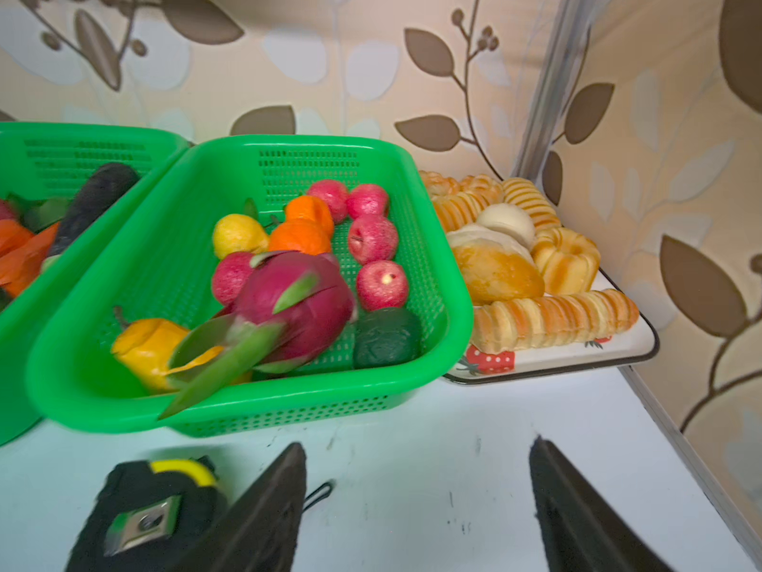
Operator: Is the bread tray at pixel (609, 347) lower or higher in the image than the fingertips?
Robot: higher
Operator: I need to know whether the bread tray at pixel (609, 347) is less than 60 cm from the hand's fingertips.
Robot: yes
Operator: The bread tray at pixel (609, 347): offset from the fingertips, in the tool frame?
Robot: 20.3 cm right, 12.7 cm down and 20.9 cm forward
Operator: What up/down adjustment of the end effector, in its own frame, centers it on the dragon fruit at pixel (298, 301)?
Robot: 2.7 cm down
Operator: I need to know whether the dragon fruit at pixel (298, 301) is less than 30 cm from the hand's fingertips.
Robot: yes
